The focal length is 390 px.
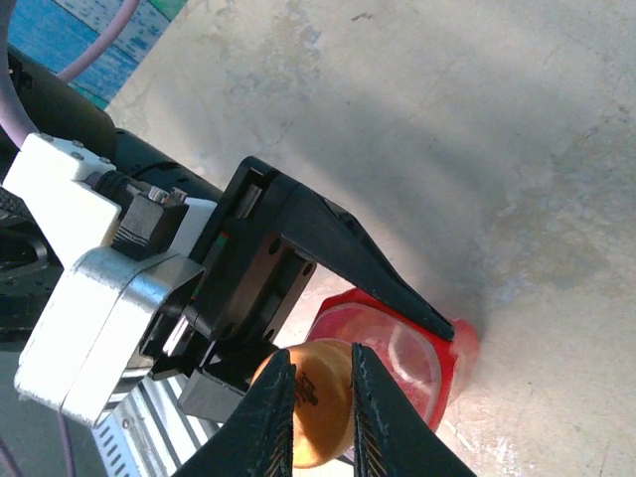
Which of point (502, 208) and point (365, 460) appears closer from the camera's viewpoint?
point (365, 460)

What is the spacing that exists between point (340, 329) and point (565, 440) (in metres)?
0.208

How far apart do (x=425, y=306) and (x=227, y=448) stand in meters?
0.105

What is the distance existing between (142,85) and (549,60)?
0.481 metres

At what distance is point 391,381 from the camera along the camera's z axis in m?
0.074

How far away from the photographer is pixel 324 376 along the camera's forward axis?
0.093 m

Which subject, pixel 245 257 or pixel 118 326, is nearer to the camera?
pixel 118 326

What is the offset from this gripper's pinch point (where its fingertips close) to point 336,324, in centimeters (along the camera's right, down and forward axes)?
(0.5, 0.1, 5.1)

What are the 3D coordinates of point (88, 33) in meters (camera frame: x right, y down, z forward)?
(-0.318, -0.282, 0.534)

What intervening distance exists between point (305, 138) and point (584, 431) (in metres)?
0.322

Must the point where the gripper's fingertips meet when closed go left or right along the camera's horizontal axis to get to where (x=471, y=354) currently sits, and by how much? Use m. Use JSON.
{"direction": "right", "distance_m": 0.108}

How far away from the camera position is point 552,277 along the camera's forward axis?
272 millimetres

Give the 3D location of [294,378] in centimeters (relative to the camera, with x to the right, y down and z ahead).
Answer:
(-0.6, 3.4, 9.3)

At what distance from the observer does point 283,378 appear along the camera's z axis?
0.252 ft

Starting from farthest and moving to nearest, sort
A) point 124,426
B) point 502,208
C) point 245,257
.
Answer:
point 124,426
point 502,208
point 245,257

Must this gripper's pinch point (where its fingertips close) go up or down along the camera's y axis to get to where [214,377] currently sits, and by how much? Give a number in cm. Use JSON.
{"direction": "down", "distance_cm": 2.1}

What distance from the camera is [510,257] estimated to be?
0.287m

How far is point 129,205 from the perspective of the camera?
101 mm

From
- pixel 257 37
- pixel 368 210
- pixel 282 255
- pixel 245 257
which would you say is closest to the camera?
pixel 245 257

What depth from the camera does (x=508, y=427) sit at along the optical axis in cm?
26.4

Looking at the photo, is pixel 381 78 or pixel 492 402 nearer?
pixel 492 402

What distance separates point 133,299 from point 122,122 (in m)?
0.519

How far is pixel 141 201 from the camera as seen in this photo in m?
0.098

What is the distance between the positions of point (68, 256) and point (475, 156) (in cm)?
29.6

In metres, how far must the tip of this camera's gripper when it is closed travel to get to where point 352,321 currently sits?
0.051

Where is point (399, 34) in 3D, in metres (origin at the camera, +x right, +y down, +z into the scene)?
(0.078, -0.193, 0.369)

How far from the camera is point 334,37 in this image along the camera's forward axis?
0.402 m
